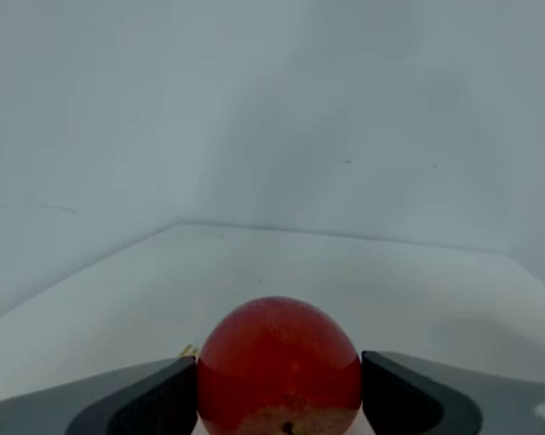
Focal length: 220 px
* **red apple position in the image:** (x=279, y=373)
* **Euclidean the surface at (x=365, y=112)–the surface at (x=250, y=84):** 237 mm
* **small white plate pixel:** No small white plate in this image
